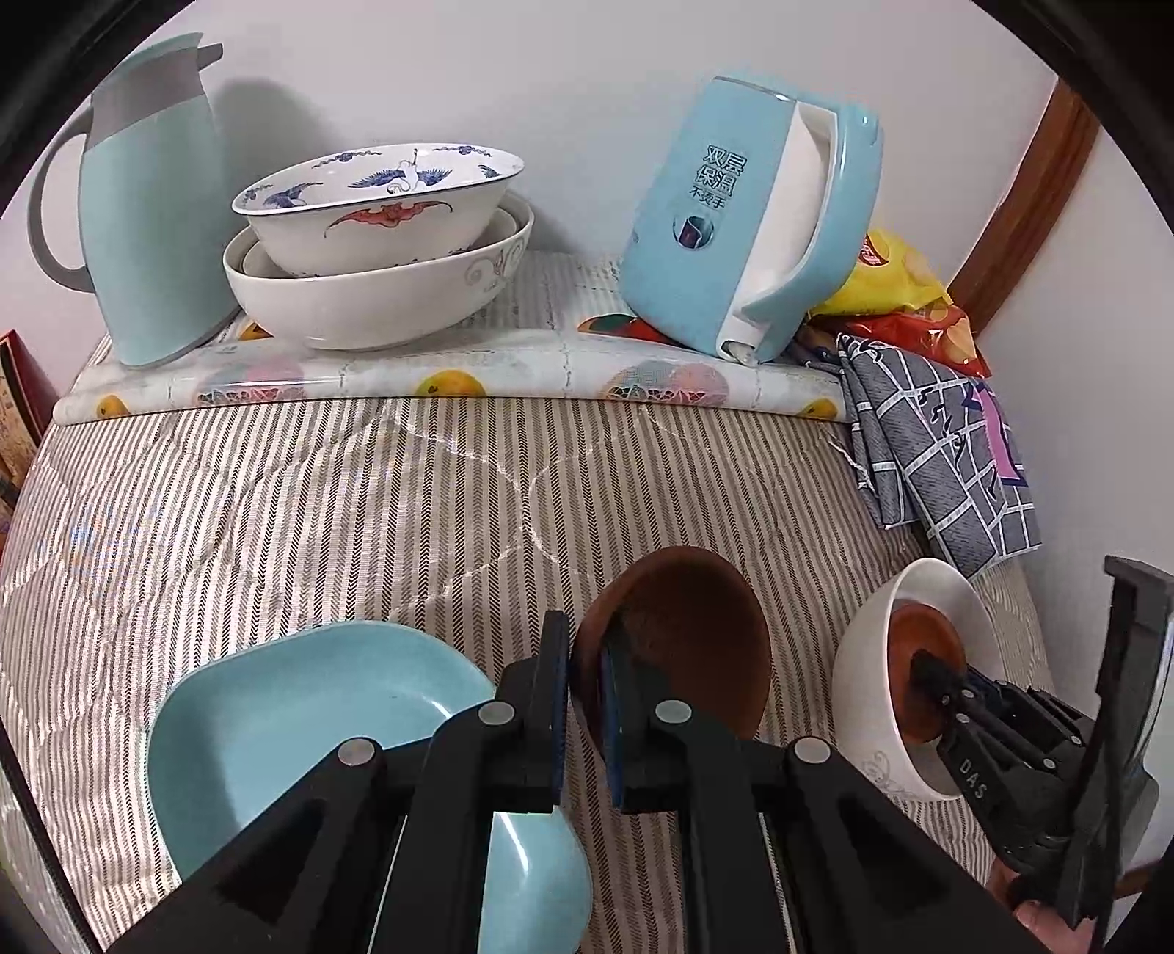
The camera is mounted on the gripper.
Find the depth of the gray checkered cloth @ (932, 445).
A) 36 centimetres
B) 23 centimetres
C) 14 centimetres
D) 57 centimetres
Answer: B
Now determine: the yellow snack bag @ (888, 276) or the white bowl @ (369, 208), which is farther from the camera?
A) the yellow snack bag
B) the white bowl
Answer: A
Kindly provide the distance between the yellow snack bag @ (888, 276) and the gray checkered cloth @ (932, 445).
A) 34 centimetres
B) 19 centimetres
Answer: B
